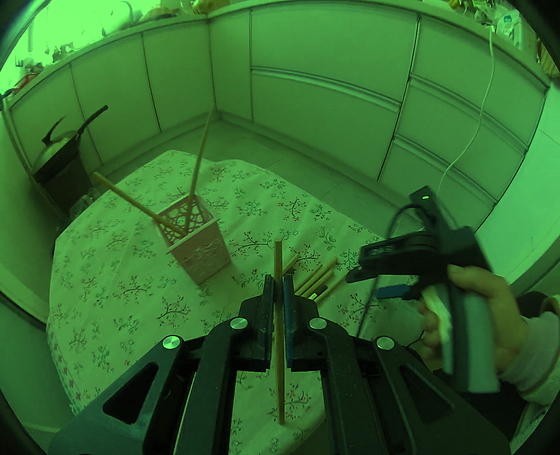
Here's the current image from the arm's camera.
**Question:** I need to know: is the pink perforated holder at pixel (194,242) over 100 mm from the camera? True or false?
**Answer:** True.

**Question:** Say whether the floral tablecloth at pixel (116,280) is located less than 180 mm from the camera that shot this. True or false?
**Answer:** False.

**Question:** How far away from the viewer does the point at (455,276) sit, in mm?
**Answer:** About 131 mm.

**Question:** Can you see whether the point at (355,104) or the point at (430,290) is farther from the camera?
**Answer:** The point at (355,104).

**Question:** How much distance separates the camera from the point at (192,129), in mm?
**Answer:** About 1231 mm.

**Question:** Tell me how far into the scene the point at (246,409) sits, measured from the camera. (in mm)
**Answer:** About 192 mm.

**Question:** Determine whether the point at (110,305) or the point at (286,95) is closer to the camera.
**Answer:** The point at (110,305).

